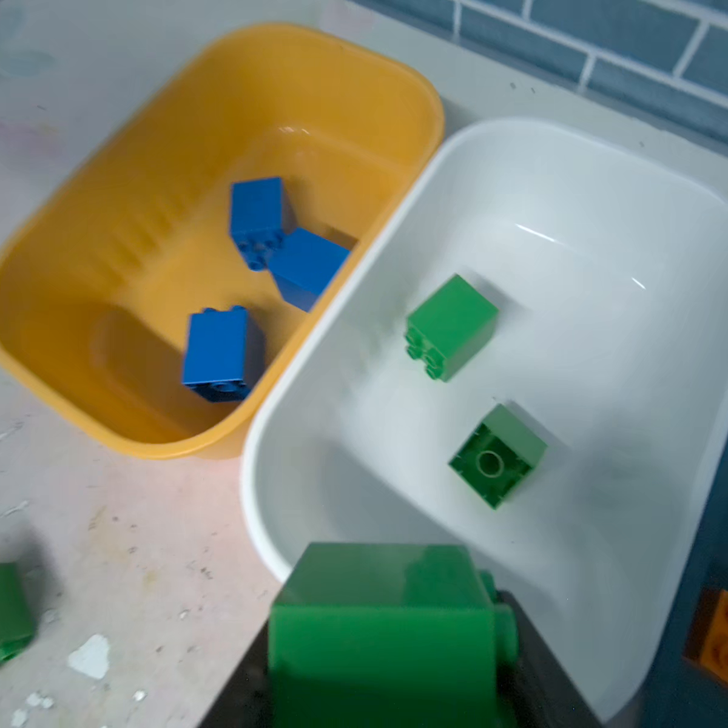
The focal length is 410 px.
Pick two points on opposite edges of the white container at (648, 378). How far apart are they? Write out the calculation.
Real span ≈ 16.5 cm
Edge pixels: (327, 310), (713, 477)
Span in the image = sqrt((713 - 327)^2 + (477 - 310)^2) = 421 px
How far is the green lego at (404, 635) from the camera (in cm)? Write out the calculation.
Real span ≈ 4.4 cm
Edge pixels: (268, 635), (515, 635)
Span in the image = 515 - 268 = 247 px
Depth = focal length * real span / span in the image = 410 * 4.4 / 247 = 7.3 cm
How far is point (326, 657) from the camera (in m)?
0.07
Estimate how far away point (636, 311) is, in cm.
24.5
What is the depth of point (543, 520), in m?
0.21
